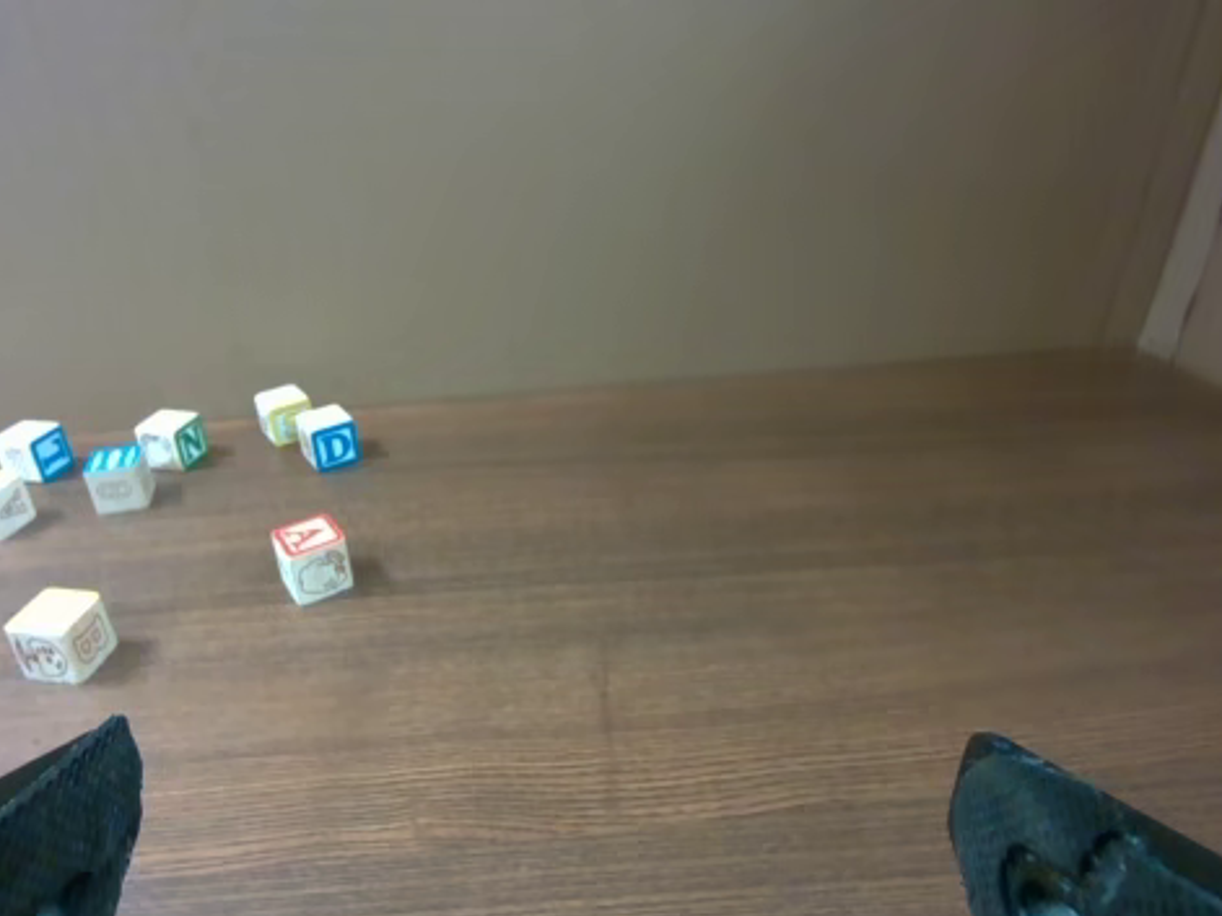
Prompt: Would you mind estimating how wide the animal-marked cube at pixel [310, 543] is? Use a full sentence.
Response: The width of the animal-marked cube at pixel [310, 543] is 32mm.

